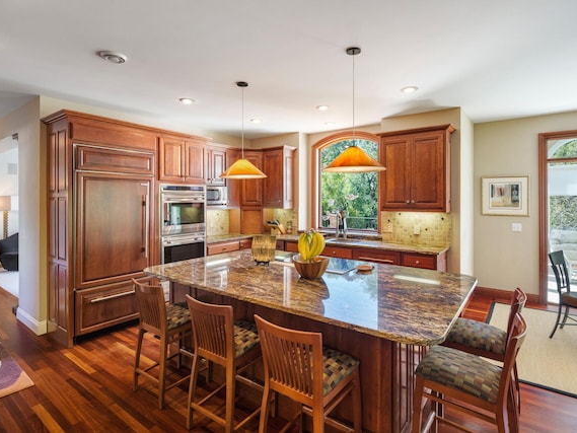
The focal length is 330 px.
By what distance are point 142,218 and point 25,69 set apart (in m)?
1.76

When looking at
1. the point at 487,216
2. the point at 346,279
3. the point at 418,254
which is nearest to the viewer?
the point at 346,279

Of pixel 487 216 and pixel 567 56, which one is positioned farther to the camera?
pixel 487 216

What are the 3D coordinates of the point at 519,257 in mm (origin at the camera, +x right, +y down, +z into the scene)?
(3383, 594, 4825)

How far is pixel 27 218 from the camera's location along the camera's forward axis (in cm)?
390

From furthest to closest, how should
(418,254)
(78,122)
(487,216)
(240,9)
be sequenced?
(487,216) → (418,254) → (78,122) → (240,9)

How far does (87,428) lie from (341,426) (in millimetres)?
1677

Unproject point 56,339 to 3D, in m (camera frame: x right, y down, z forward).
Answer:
(-2.54, 1.34, 3.58)

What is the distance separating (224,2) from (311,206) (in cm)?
414

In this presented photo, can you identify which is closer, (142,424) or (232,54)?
(142,424)

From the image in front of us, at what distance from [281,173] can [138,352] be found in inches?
142

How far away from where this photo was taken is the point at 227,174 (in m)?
3.21

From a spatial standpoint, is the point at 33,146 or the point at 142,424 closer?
the point at 142,424

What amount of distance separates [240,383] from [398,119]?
3.86 m

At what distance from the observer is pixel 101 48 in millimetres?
2534

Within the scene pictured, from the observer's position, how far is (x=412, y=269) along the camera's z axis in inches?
111

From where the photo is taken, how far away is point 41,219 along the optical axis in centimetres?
369

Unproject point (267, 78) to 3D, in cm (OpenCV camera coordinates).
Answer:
(-21, -134, 320)

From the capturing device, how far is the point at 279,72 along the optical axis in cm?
305

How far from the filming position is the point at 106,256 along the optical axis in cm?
362

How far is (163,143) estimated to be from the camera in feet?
13.5

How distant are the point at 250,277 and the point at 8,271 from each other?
23.5ft

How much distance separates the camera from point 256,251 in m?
3.05
